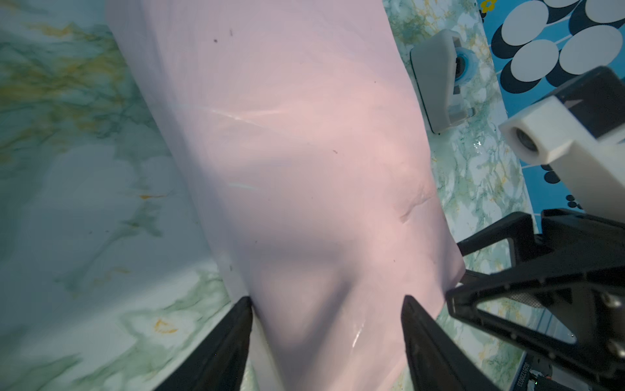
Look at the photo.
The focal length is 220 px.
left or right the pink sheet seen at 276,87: Left
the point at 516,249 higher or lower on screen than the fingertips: Higher
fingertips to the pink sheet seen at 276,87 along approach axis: 4 cm
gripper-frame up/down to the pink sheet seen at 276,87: Up: 8 cm
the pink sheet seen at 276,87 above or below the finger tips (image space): Above
